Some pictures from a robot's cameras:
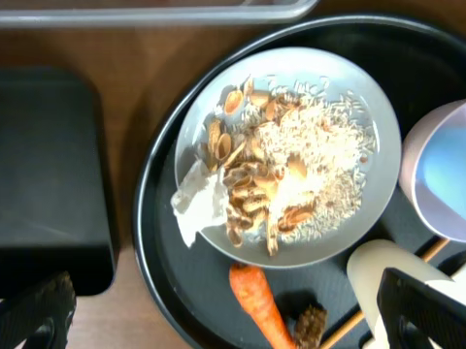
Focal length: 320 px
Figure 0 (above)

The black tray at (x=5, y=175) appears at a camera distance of 0.274 meters.
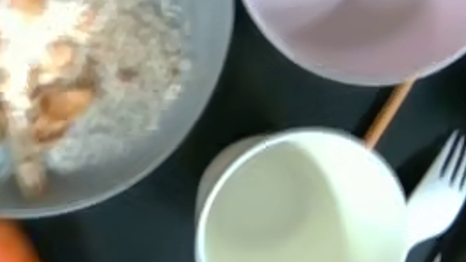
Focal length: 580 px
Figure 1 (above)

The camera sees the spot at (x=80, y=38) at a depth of 0.243 meters.
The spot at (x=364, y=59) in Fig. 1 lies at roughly 0.253 meters from the camera.
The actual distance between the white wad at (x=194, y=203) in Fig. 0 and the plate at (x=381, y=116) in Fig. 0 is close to 0.166 meters.
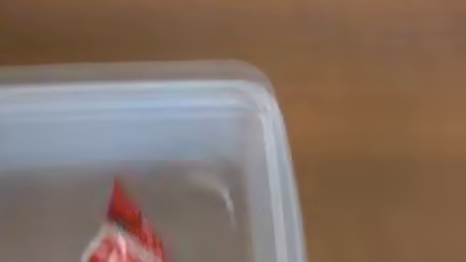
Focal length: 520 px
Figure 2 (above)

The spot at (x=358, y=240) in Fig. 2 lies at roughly 0.337 meters from the camera.
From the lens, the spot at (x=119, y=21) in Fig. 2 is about 0.387 meters away.
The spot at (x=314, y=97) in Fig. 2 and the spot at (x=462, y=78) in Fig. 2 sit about 0.110 meters from each other.
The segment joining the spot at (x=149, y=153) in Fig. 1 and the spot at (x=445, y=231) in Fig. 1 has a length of 0.154 meters.
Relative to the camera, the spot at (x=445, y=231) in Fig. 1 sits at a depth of 0.295 meters.
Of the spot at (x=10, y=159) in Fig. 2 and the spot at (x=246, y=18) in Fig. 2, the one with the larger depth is the spot at (x=246, y=18) in Fig. 2.
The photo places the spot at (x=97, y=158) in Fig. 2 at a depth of 0.338 meters.
